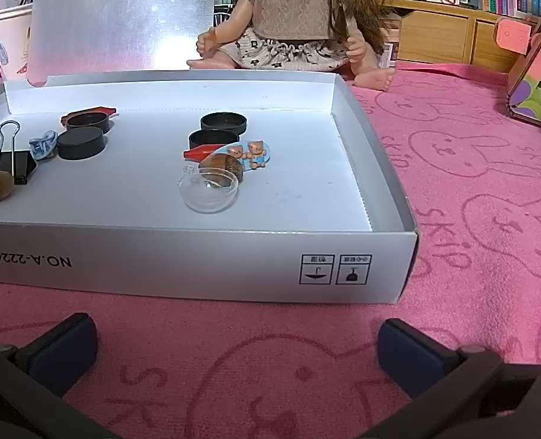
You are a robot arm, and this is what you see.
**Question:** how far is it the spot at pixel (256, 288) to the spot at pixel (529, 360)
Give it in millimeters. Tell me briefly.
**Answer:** Somewhere around 116 mm.

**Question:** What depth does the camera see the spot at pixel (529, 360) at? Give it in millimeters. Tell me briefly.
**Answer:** 151 mm from the camera.

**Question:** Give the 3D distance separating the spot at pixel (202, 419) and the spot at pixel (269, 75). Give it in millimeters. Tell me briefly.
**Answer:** Estimated: 282 mm.

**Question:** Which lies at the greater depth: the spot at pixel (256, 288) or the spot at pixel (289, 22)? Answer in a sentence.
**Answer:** My answer is the spot at pixel (289, 22).

